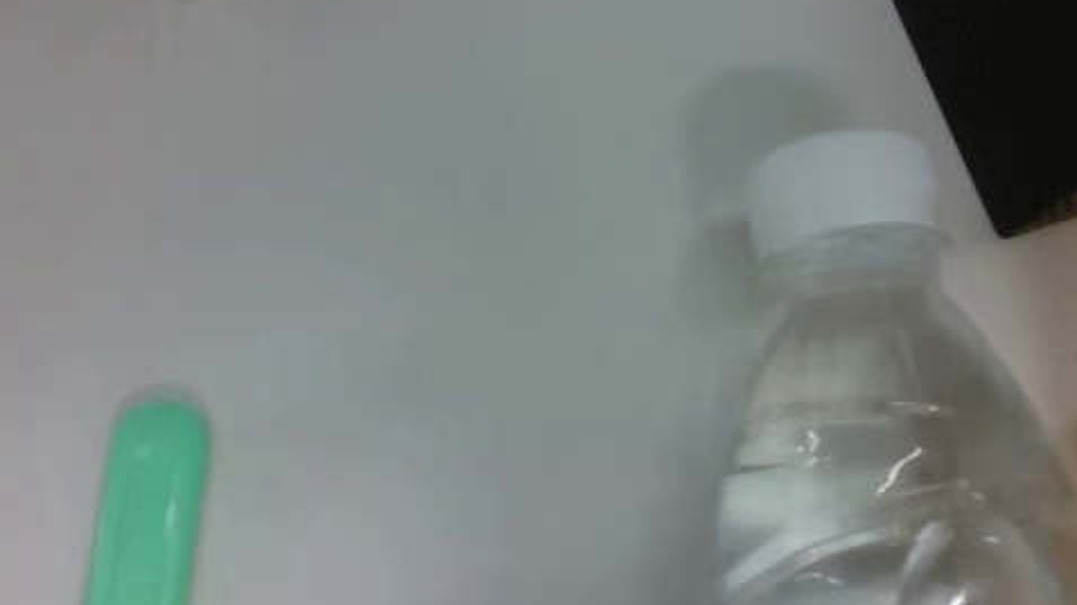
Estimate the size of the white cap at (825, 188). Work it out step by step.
Actual size ≈ 3.1 cm
Edge pixels: (748, 203), (930, 170)
Size in the image = √((930 - 748)² + (203 - 170)²) = 185 px
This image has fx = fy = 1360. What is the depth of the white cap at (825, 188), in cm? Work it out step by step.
Depth = focal length × actual size / size in the image = 1360 × 3.1 / 185 = 22.8 cm
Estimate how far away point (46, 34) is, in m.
0.25
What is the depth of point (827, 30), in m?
0.27
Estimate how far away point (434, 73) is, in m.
0.26
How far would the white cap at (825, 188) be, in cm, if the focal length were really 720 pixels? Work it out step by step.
Depth = focal length × actual size / size in the image = 720 × 3.1 / 185 = 12.1 cm
